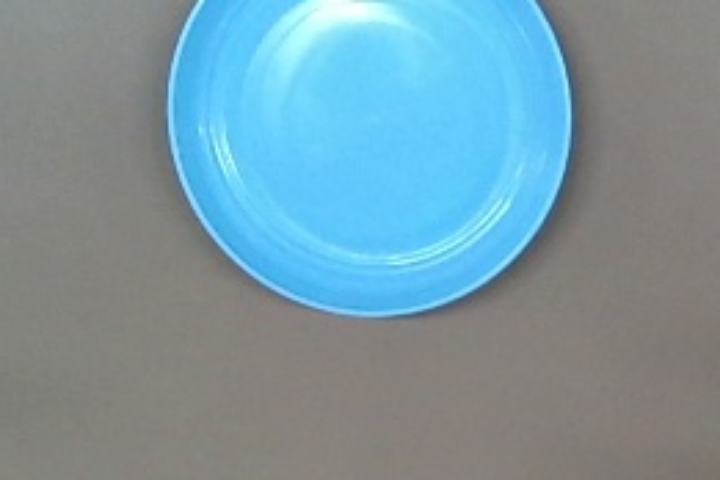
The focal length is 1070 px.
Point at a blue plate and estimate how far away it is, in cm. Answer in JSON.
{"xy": [368, 86], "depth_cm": 54.3}
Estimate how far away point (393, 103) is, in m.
0.55
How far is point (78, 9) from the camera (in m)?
0.54
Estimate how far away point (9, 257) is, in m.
0.56
